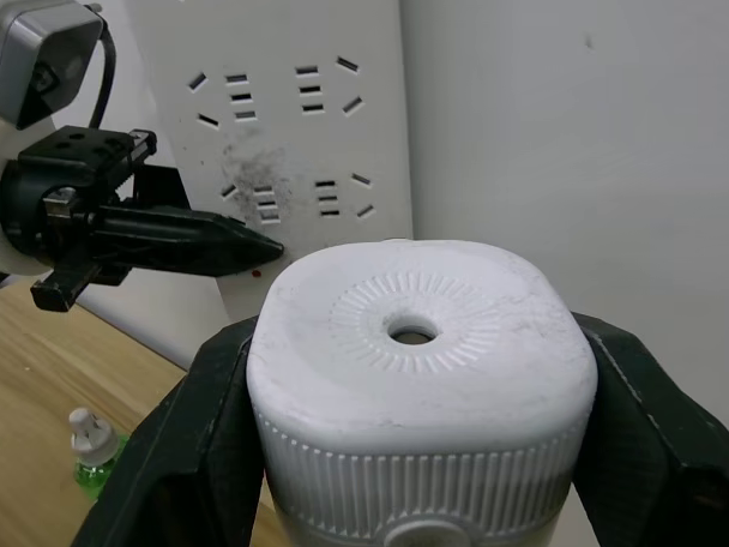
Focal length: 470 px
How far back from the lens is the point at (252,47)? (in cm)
approximately 16.2 cm

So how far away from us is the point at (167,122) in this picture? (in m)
approximately 0.173 m

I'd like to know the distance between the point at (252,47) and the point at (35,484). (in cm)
approximately 38.0 cm

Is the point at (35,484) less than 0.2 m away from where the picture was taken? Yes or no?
no

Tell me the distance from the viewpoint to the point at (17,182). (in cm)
approximately 17.3 cm

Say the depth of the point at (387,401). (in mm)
approximately 63 mm

